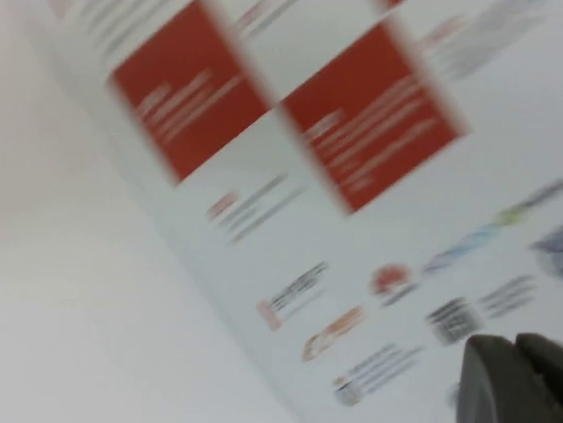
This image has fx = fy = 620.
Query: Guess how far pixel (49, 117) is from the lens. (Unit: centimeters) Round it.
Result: About 24 centimeters
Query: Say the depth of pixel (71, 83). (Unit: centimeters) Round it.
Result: About 26 centimeters
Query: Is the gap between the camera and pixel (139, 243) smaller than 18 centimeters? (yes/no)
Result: No
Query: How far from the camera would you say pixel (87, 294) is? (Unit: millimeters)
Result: About 221 millimeters
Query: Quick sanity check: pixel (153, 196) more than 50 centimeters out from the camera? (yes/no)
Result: No
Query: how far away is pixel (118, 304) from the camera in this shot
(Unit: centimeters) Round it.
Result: About 23 centimeters
